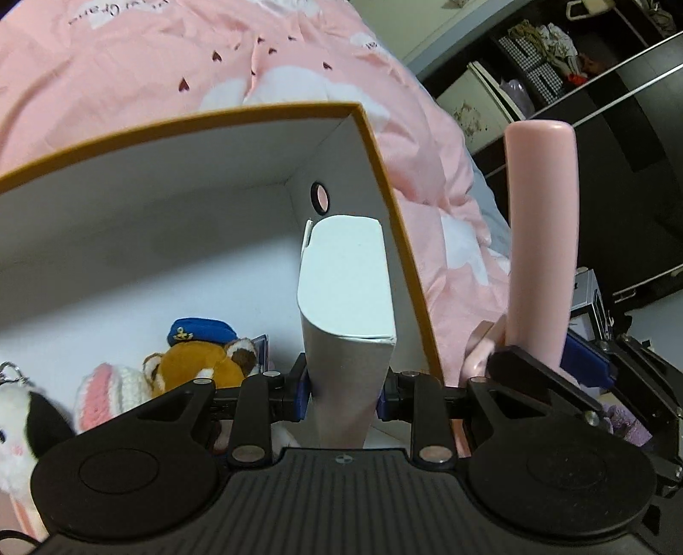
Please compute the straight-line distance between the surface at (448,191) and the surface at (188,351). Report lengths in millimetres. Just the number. 417
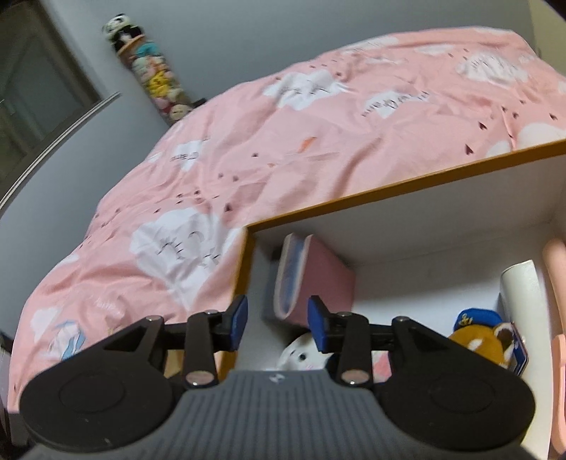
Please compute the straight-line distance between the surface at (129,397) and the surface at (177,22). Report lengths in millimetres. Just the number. 2306
